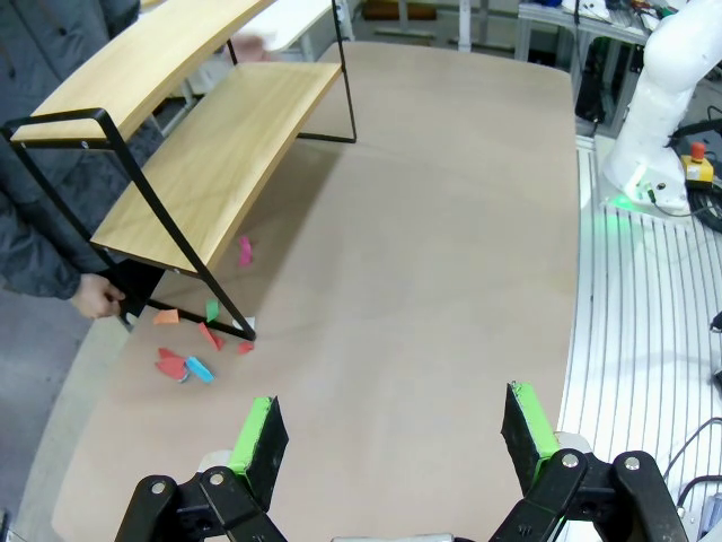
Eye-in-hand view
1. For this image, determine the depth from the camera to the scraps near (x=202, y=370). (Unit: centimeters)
Roughly 49.7 cm.
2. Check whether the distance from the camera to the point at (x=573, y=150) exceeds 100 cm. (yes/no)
No
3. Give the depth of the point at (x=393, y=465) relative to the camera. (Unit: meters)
The camera is 0.420 m from the point at (x=393, y=465).
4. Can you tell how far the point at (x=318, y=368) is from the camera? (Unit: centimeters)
Close to 49.2 cm.
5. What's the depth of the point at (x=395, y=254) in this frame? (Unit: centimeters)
It's roughly 57.1 cm from the lens.
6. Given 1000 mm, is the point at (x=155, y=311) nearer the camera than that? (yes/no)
Yes
